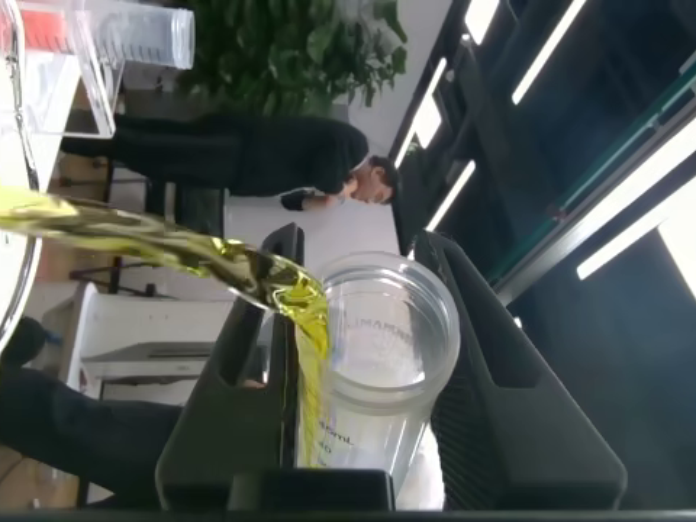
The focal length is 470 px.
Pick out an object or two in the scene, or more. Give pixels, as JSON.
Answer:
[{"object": "tube", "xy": [379, 361]}]

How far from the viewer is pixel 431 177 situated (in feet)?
18.79

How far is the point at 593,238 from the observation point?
3648 millimetres

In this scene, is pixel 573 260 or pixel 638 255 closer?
pixel 638 255

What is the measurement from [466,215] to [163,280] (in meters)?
3.37

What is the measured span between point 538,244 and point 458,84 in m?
2.57

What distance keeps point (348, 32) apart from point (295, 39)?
38.0cm

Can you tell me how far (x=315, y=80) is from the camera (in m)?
2.91

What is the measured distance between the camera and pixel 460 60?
5444 mm

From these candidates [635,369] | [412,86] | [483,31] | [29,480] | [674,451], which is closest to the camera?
[29,480]

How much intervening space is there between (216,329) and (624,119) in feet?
10.43

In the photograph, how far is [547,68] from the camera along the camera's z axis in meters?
4.16

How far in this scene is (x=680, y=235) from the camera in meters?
2.93

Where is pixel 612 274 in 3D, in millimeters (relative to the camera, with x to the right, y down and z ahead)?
(1969, 103, 3603)

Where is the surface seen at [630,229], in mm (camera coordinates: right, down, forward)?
(1899, -210, 3267)

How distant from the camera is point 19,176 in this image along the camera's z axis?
31.0 centimetres

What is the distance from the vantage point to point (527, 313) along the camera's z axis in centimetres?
434.8

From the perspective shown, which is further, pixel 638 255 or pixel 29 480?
pixel 638 255
